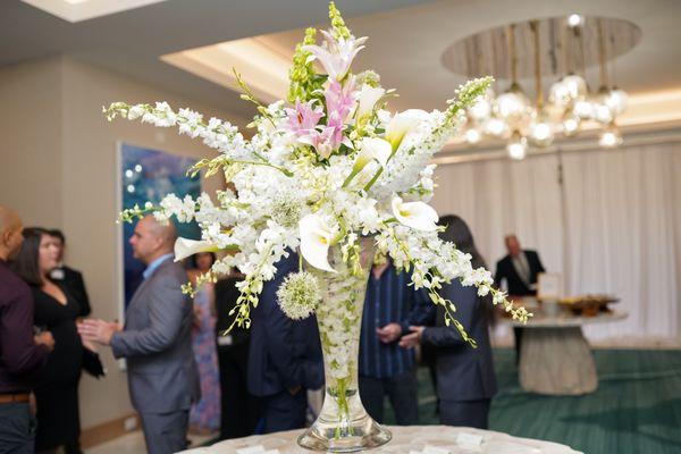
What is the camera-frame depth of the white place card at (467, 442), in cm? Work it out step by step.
Edges: (455, 441), (483, 441)
Actual size across the line of sight ≈ 7.1 cm
Size in the image = 483 - 455 = 28 px
Focal length ≈ 630 px
Depth = focal length * actual size / size in the image = 630 * 7.1 / 28 = 159.8 cm
